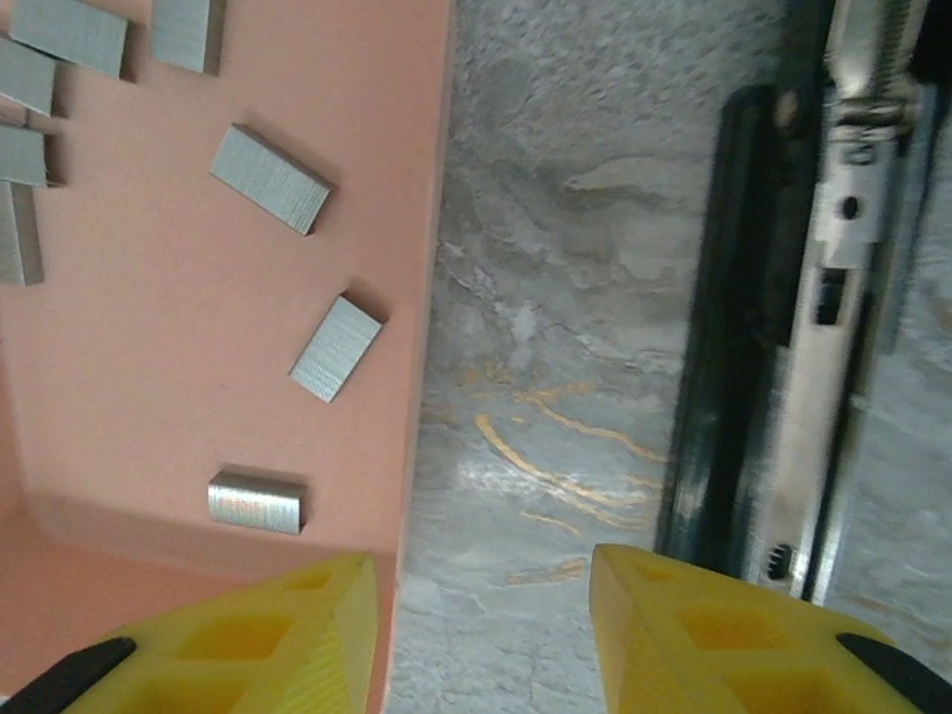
(1) If this photo is mirrored horizontally, which side of the staples at (338, 347) will the black stapler at (811, 298) be on, right or left?
Solution: left
(2) Suppose the planner flips the frame vertically. Which side, right or left, holds the black stapler at (811, 298)?
Solution: right
